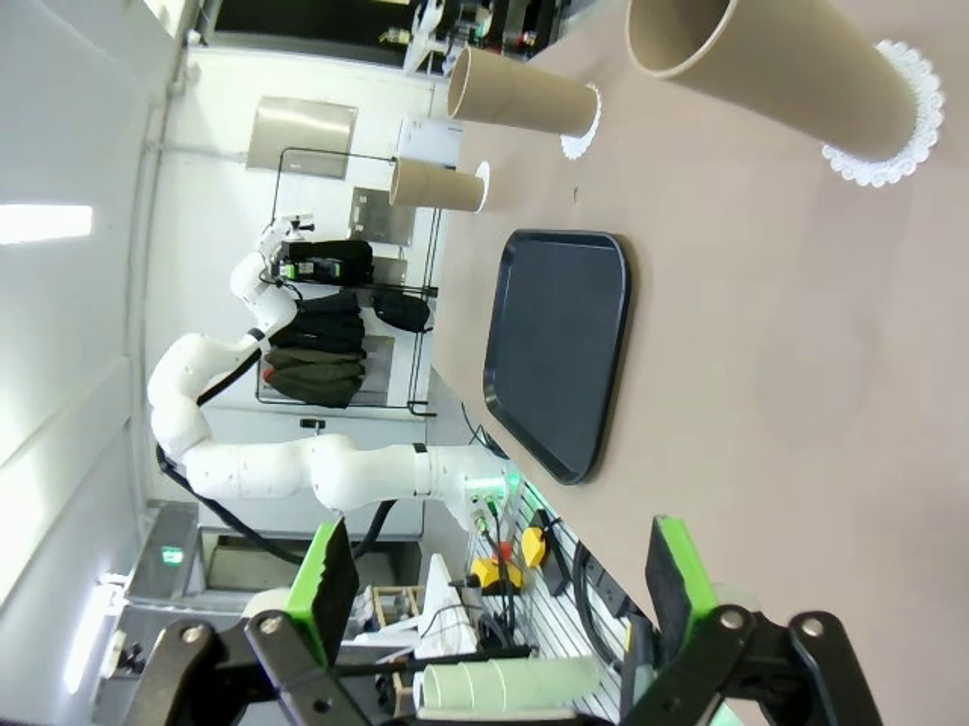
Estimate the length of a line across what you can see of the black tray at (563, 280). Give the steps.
Physical span ~ 26.4 cm
Edge pixels: (537, 457), (572, 231)
Apparent span = sqrt((572 - 537)**2 + (457 - 231)**2) = 229 px
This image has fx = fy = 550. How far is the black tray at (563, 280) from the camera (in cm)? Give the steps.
Distance = focal length * physical span / apparent span = 550 * 26.4 / 229 = 63.4 cm
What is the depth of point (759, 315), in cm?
34.2
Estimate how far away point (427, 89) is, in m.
3.979
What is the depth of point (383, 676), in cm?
69.7
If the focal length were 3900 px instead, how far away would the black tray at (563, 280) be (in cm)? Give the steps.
Distance = focal length * physical span / apparent span = 3900 * 26.4 / 229 = 449.6 cm
